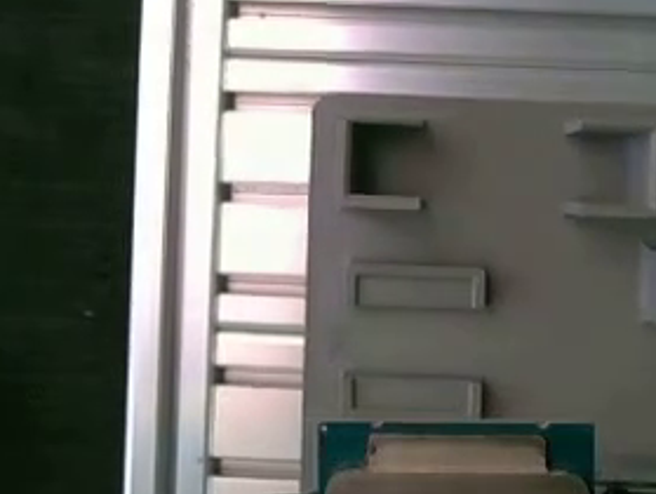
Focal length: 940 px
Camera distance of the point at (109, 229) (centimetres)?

About 127.6 centimetres.

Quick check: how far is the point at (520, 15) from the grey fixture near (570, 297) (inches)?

Around 4.9 inches.

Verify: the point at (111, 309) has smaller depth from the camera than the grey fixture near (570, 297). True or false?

false

